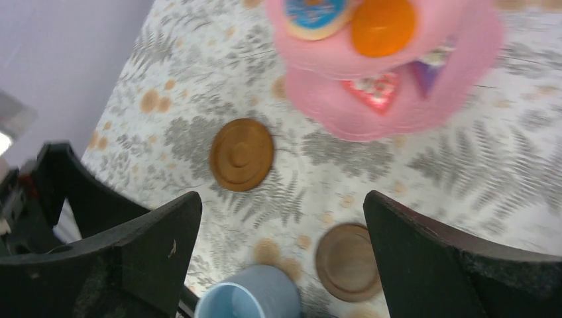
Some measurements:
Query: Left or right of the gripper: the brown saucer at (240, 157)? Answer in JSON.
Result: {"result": "left"}
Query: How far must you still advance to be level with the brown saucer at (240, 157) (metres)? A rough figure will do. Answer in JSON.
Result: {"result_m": 0.20}
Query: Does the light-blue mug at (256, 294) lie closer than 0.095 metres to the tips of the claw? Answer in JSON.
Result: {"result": false}
